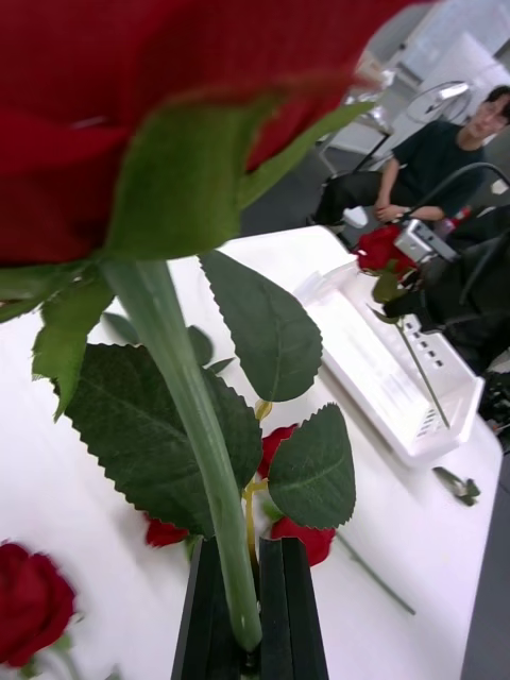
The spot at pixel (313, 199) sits 323.0 centimeters from the camera.
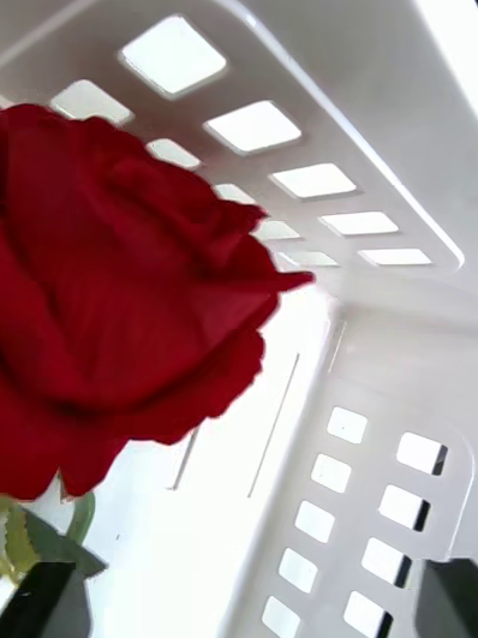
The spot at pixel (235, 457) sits 21.7 centimeters from the camera.
